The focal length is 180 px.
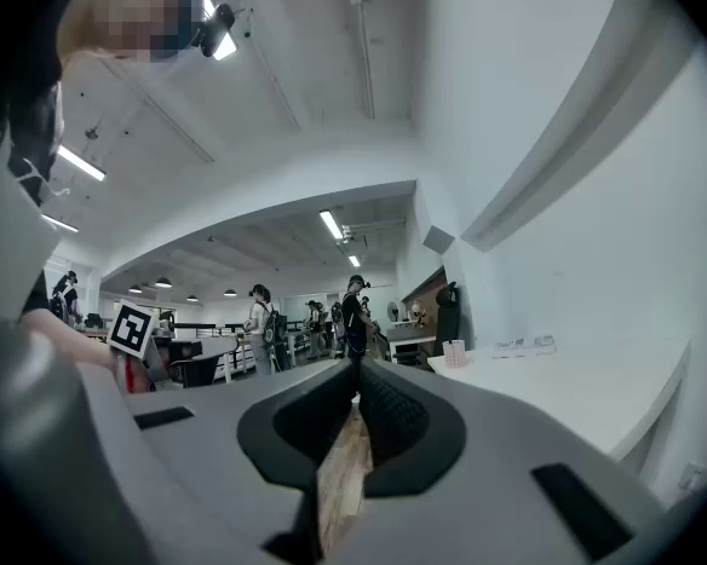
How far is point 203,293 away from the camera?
5510 millimetres

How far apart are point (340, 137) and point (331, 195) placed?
2.588 feet

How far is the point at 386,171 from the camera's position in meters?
1.527

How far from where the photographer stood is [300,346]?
4.867 m

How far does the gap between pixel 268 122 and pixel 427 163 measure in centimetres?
205.6

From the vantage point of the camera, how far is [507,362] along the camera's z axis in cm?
52.8

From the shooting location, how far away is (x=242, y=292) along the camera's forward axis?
547.3cm

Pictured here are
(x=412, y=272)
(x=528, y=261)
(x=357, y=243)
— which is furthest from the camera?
(x=357, y=243)

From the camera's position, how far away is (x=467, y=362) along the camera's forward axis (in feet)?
2.172

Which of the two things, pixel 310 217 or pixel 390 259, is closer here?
pixel 310 217

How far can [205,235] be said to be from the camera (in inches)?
80.46

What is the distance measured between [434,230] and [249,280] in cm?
581.0

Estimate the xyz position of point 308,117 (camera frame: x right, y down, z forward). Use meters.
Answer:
(-0.556, -1.918, 1.654)

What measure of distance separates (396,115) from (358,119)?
44.5cm

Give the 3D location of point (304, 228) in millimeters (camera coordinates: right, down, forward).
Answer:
(-1201, -1316, 4265)

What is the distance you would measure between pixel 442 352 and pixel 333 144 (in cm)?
227.1

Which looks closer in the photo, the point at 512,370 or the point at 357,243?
the point at 512,370

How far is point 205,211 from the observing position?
1.938 m

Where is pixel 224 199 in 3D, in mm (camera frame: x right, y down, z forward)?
(-1618, -1015, 1891)

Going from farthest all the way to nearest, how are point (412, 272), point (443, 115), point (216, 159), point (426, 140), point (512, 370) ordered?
point (412, 272)
point (216, 159)
point (426, 140)
point (443, 115)
point (512, 370)

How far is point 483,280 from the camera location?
1.134m

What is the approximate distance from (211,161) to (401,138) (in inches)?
111.11

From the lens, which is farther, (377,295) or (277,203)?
(377,295)
